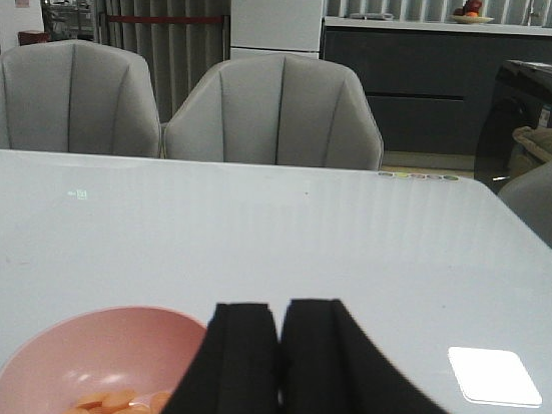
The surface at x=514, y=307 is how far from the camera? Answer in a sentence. The depth is 506 mm.
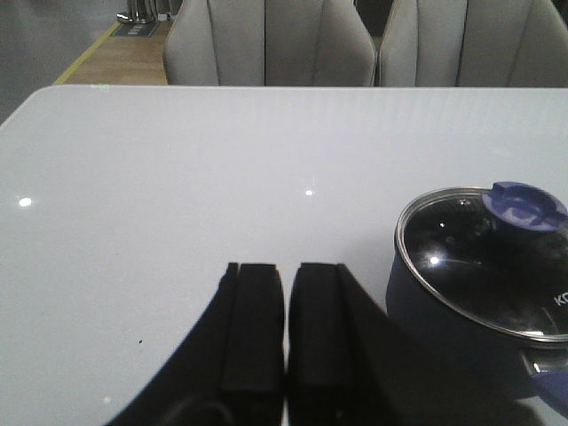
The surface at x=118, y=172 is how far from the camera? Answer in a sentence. The depth is 591 mm.
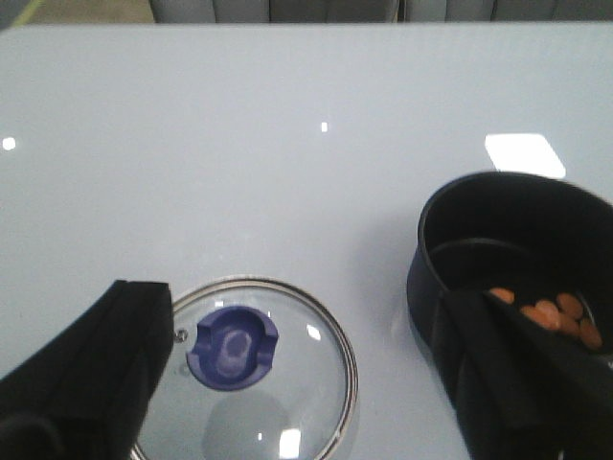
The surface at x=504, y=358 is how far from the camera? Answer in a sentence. The depth is 87 mm.
